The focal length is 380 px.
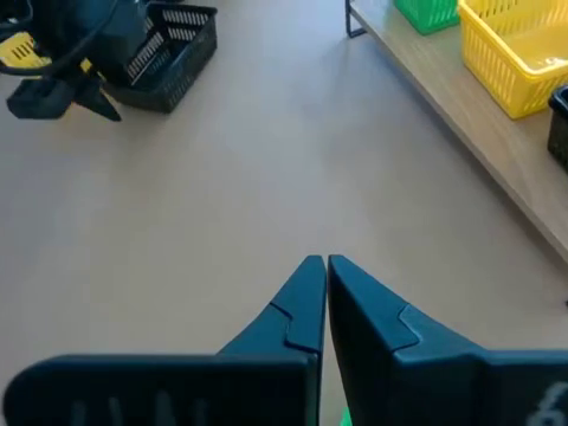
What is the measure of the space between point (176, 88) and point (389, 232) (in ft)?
1.039

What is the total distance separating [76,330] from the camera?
368mm

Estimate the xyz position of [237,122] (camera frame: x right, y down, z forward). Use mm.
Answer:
(-56, -110, 468)

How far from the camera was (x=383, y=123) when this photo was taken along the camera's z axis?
0.425 m

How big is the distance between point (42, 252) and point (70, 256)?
3.8 centimetres

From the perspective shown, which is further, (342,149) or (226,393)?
(342,149)

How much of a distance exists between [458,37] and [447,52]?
27mm

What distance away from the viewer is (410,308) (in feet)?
0.241

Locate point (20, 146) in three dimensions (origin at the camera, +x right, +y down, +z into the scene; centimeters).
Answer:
(-35.5, -9.0, 52.6)

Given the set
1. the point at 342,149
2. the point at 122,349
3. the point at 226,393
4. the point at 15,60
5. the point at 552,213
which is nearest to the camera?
the point at 226,393

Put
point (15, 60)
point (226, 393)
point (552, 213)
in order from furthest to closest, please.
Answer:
point (15, 60) → point (552, 213) → point (226, 393)

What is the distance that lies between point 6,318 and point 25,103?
0.215m

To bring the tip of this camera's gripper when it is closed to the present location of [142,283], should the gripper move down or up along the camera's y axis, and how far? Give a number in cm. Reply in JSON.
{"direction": "down", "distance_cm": 5.0}

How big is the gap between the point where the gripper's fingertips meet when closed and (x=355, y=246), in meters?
0.254

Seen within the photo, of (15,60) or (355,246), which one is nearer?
(355,246)

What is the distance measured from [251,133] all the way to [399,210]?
196 mm

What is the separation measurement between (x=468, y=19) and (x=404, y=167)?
0.143 meters

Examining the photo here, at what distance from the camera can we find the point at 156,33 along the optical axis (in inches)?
21.74

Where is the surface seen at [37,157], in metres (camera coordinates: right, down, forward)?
(-0.320, -0.072, 0.506)

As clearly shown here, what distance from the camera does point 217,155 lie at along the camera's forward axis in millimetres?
447

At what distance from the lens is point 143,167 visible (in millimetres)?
460

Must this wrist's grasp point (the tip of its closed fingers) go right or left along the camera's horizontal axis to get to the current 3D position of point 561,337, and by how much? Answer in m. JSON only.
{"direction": "right", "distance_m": 0.200}

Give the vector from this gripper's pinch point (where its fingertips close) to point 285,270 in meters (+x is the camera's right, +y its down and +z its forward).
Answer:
(-0.012, 0.034, 0.250)

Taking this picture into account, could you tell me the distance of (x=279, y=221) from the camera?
0.386 m

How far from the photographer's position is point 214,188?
0.423 meters

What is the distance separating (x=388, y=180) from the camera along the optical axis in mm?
386

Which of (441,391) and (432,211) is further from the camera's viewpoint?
(432,211)
